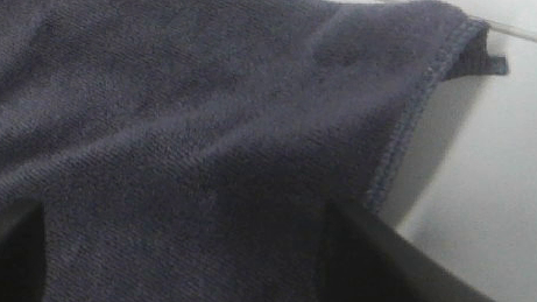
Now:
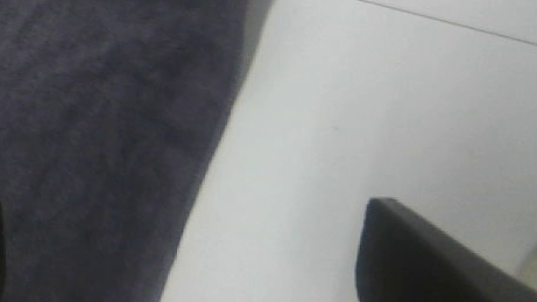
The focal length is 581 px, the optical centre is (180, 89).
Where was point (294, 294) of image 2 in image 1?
out of view
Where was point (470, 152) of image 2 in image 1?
out of view
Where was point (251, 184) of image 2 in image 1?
out of view
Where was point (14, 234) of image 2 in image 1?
out of view
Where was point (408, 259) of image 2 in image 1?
on the gripper
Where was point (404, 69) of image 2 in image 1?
out of view
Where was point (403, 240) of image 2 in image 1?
on the gripper
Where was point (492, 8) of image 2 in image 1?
out of view
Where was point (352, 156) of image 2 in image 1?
out of view
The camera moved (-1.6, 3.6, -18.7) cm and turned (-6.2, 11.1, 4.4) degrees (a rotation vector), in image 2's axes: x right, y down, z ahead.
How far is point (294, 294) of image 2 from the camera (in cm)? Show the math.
Match in image 1: out of view, so can't triangulate
Depth ≈ 34.4 cm
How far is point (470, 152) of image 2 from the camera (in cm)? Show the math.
Match in image 1: out of view, so can't triangulate
Depth ≈ 34.8 cm
